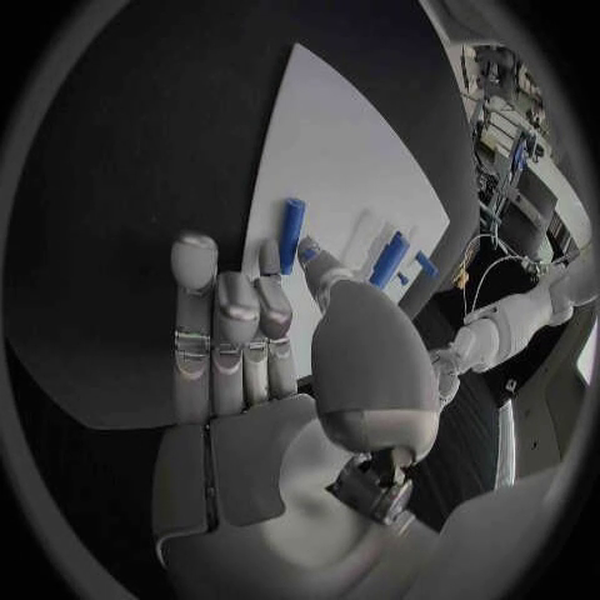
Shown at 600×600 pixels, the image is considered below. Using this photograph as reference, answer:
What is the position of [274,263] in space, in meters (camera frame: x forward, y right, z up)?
(0.121, -0.015, 0.021)

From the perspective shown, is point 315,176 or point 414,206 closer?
point 315,176

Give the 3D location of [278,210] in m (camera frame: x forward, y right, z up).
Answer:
(0.120, -0.012, 0.054)

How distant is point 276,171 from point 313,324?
0.173 metres

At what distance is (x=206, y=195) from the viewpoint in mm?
97

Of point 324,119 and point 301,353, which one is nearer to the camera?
point 324,119

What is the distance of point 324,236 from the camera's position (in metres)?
0.153

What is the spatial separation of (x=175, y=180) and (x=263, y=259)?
0.252 ft

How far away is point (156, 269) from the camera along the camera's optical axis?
107 millimetres

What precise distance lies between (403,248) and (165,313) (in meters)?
0.258

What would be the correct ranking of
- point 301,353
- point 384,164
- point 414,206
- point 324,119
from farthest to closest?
point 301,353
point 414,206
point 384,164
point 324,119

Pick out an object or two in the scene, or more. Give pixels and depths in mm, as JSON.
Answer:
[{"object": "small blue peg", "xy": [290, 233], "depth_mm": 121}]

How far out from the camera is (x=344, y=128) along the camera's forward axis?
0.317ft

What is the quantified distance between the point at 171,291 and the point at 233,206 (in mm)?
81

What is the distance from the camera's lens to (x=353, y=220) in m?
0.154

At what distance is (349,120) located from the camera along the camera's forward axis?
0.307ft

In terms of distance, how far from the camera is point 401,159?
0.418ft

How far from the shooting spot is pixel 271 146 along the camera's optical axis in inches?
3.57
